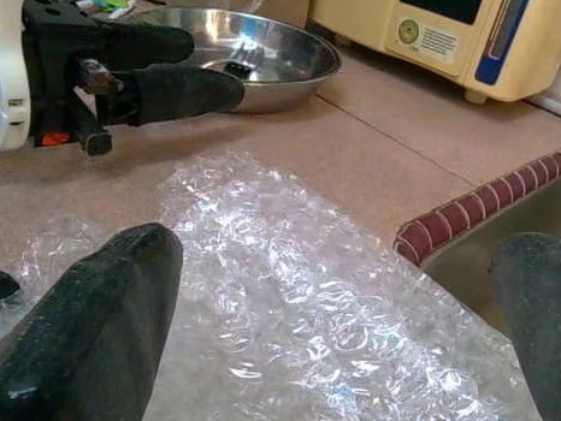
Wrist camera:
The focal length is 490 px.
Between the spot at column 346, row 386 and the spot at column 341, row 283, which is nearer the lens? the spot at column 346, row 386
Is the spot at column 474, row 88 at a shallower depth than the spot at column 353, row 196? no
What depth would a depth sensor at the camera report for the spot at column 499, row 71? 36.1 cm
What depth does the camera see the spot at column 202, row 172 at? 18.4 cm
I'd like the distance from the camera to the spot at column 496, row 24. 35.0 cm
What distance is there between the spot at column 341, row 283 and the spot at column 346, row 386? 3.4 cm
